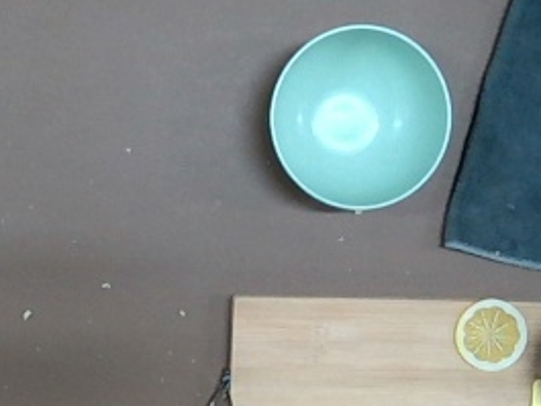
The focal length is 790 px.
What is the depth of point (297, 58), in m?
0.57
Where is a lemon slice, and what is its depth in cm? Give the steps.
Pixel: (488, 329)
Edges: (490, 298), (490, 370)
Size in pixels = 370 - 298 = 72 px
Real size ≈ 5.8 cm
Distance = focal length × real size / size in pixels = 790 × 5.8 / 72 = 63.6 cm
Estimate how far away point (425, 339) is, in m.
0.63
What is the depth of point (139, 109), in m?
0.62
